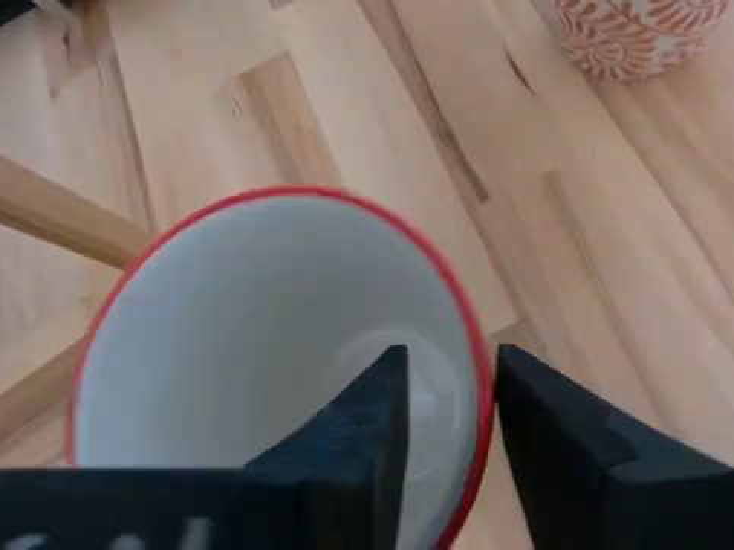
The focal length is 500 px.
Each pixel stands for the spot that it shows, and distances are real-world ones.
The distance of the point at (375,107) from the point at (332,86) is about 27 millimeters.
The direct distance between the point at (373,222) and the point at (104,277) works out to 200 millimeters.
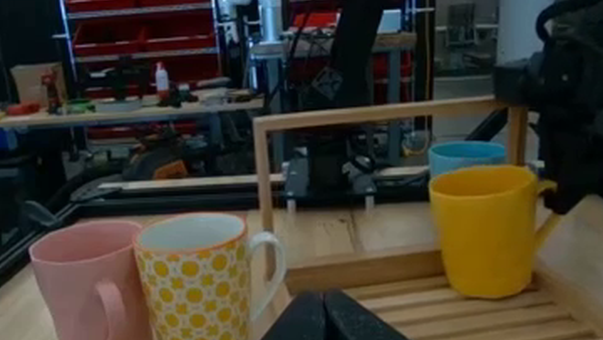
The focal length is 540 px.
The distance of the point at (488,270) from the point at (573,211) is about 301 millimeters.
The direct distance between the point at (205,180) and the point at (354,54) works out to 341 millimeters.
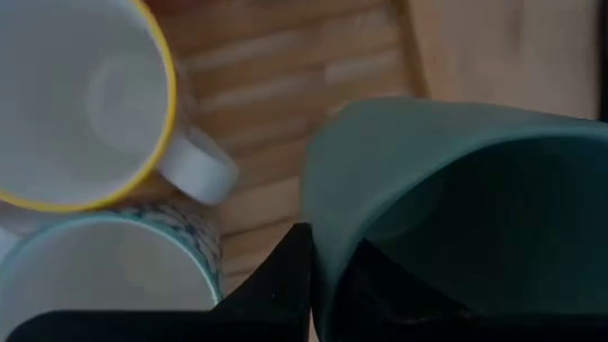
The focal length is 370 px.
The distance of the point at (319,102) from the point at (487,41) is about 128 millimeters.
The direct distance between the point at (414,177) and the point at (272,97) works out to 178 millimeters.
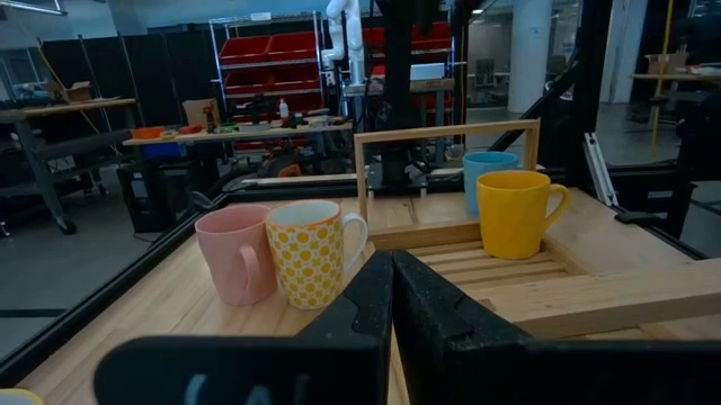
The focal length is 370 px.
The distance of the point at (251,45) from the point at (198,51) is about 670 millimeters.
The direct distance between the point at (389,110) and the point at (161,33) works out to 5039 millimeters.
